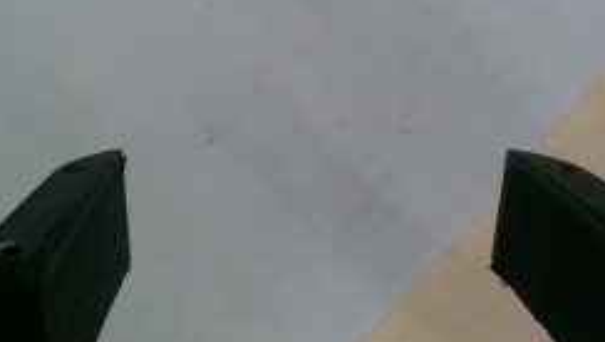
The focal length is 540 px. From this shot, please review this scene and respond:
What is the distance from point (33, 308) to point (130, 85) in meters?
0.167

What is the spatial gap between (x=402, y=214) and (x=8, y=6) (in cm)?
18.6

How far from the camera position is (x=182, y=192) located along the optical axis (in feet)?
0.728

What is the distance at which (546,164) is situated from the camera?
0.312 ft

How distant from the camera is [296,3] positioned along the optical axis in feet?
0.723

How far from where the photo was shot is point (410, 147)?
8.91 inches

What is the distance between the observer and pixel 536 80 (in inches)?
8.97

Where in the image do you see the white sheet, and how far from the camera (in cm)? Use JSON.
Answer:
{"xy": [234, 43], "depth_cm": 22.0}

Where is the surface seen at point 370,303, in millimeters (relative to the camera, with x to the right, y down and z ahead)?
(28, 55, 229)

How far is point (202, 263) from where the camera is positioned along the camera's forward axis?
8.83 inches

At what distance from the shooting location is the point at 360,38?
0.730ft

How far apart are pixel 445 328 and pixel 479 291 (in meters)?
0.023

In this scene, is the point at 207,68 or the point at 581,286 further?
the point at 207,68

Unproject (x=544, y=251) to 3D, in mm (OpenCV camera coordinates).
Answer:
(39, 13, 91)

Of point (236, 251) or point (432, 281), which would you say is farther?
point (432, 281)

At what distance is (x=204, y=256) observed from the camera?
0.735ft

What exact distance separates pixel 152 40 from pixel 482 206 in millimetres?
153

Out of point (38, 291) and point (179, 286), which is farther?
point (179, 286)
